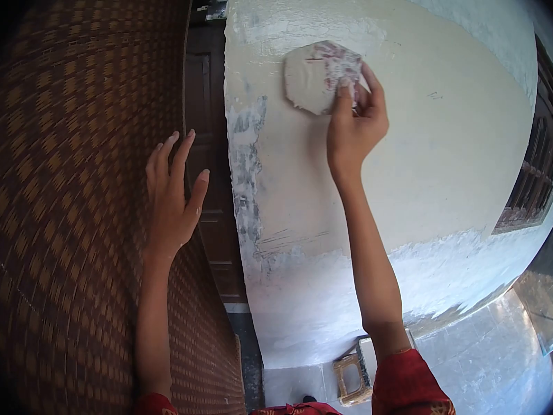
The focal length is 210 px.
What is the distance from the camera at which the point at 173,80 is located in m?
0.342

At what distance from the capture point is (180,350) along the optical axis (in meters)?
0.392

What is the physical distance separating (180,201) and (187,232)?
0.144 ft

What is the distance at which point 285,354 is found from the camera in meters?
0.959

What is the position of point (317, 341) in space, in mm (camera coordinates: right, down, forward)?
(192, 642, 859)

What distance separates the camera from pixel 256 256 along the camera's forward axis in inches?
18.76

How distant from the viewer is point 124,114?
204mm

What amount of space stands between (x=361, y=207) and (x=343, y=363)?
52.16 inches

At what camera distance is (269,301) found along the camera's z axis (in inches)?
23.46

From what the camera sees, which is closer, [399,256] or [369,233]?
[369,233]

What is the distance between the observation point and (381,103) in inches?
7.99

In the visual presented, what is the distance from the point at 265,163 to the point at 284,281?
33.1cm

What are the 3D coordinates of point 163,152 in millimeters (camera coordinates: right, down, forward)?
(-155, -75, 254)

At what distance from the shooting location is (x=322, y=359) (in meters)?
1.119

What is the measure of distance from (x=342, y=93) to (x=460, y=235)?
2.036 feet

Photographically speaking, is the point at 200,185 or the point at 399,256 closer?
the point at 200,185

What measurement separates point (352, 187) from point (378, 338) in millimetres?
223

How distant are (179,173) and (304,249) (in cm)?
31.9

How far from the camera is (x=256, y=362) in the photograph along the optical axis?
1.241 metres

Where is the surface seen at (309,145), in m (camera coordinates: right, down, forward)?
(0.051, -0.098, 0.327)
